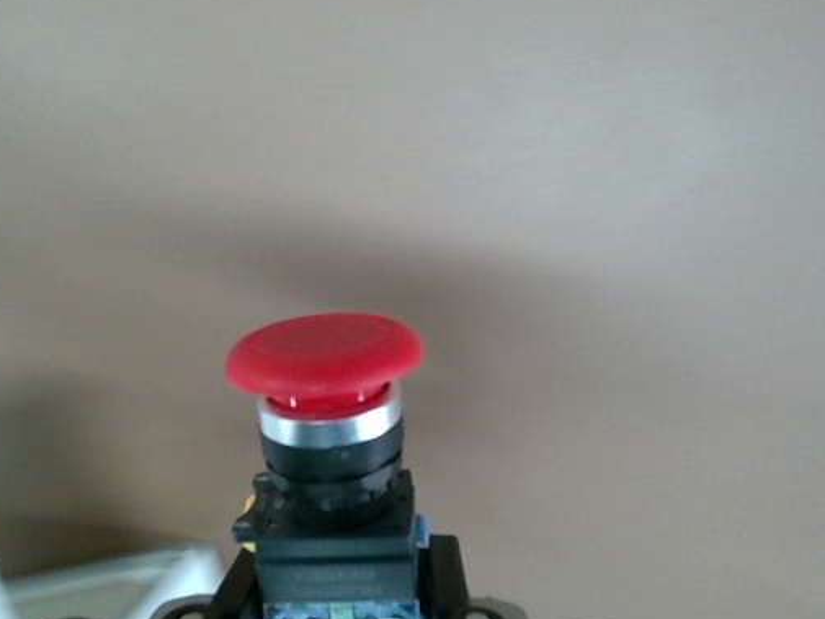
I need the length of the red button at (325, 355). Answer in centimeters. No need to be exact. 4 centimeters
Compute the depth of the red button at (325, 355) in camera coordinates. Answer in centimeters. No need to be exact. 13 centimeters
